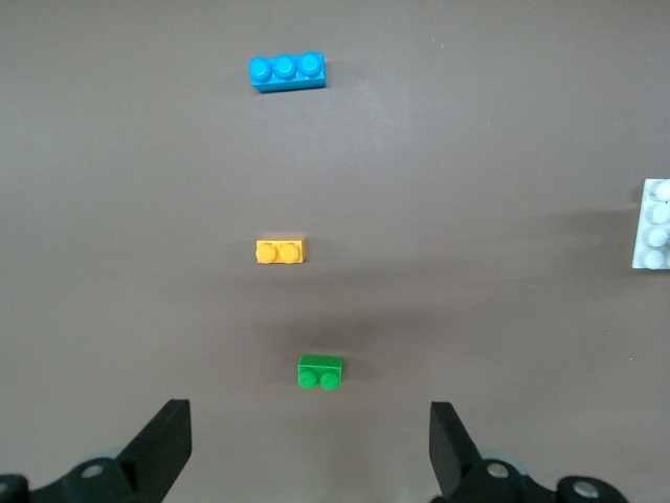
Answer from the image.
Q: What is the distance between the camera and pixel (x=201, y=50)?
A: 54.6 centimeters.
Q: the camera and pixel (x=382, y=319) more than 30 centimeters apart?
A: Yes.
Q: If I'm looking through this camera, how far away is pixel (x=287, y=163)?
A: 57.1 centimeters.
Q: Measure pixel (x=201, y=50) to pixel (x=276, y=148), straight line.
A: 16.3 centimeters.
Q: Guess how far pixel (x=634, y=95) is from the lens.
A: 53.9 centimeters.
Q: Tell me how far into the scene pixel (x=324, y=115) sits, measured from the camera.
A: 55.7 centimeters.
